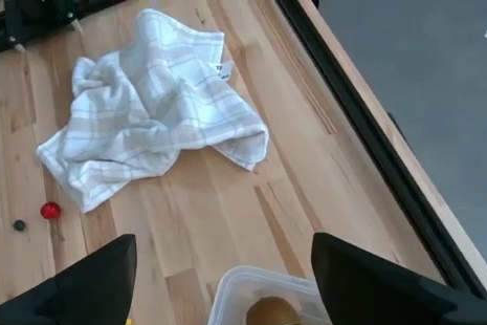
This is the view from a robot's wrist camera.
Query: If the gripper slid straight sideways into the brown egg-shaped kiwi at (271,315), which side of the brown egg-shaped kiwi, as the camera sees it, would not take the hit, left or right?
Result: Right
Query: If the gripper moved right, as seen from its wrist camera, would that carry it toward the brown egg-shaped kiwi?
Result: Yes
